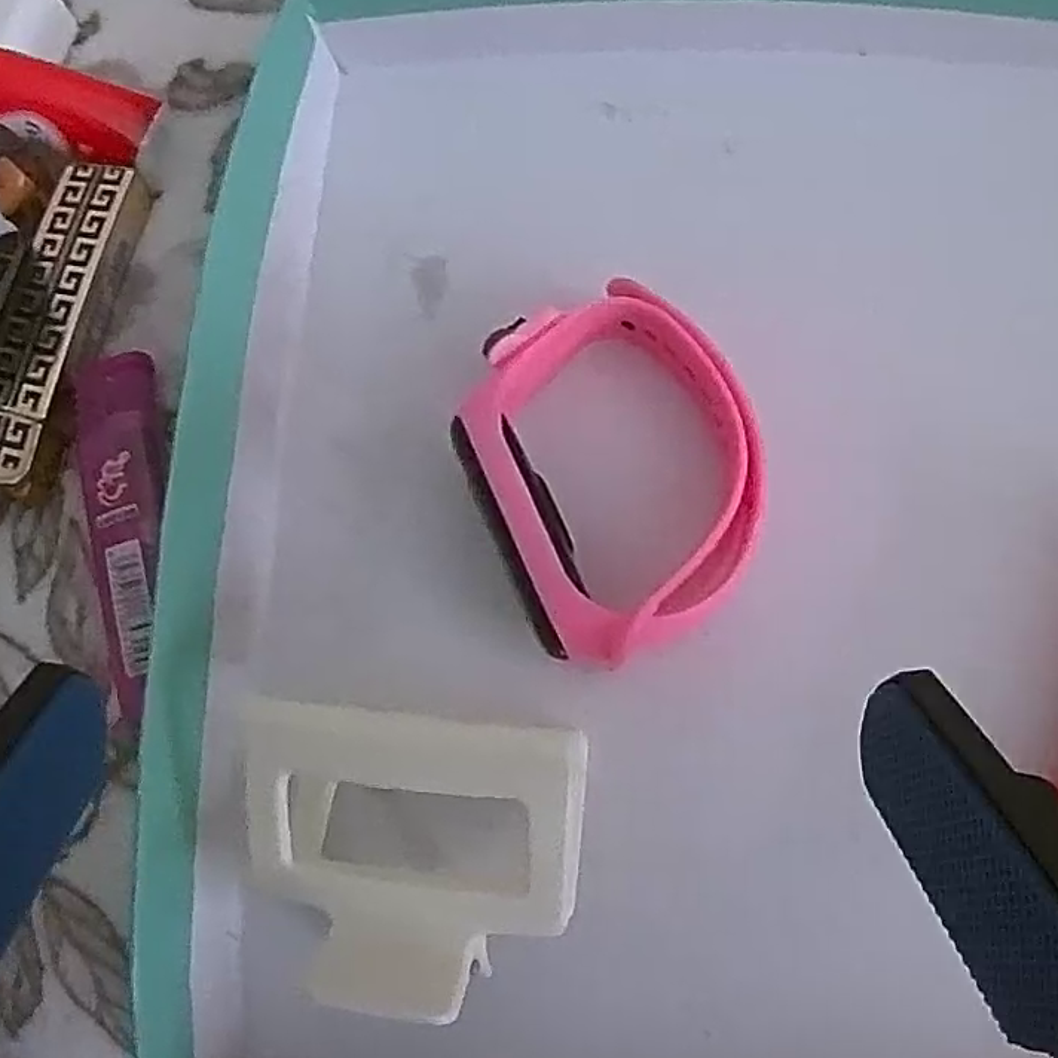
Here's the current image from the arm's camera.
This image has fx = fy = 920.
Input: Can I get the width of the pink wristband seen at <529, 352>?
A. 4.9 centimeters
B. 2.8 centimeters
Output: A.
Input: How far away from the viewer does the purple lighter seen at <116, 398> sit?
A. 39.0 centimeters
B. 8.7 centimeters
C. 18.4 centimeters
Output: C.
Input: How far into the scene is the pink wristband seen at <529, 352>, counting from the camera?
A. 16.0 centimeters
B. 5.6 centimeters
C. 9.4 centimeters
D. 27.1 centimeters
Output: A.
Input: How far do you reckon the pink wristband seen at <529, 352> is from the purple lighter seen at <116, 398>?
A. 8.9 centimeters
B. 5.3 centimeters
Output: A.
